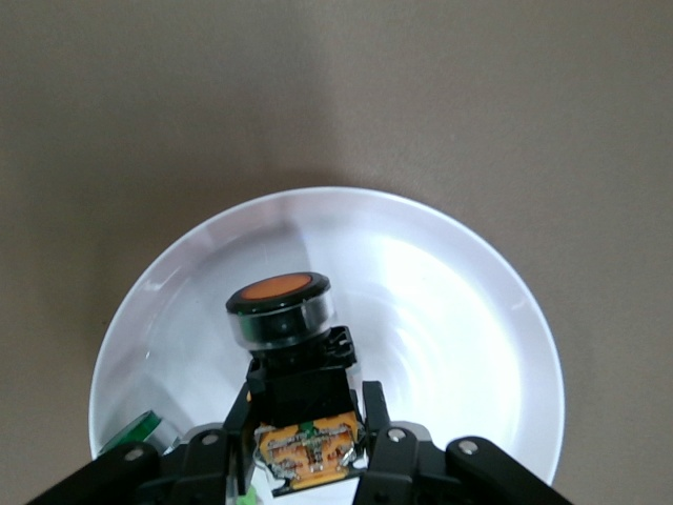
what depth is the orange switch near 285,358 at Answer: 12.5 centimetres or so.
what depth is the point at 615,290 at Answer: 17.8 centimetres or so.
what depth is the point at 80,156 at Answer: 16.0 centimetres or so.
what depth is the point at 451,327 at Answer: 17.1 centimetres or so.
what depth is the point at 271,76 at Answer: 16.0 centimetres or so.
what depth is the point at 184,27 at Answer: 15.7 centimetres or so.
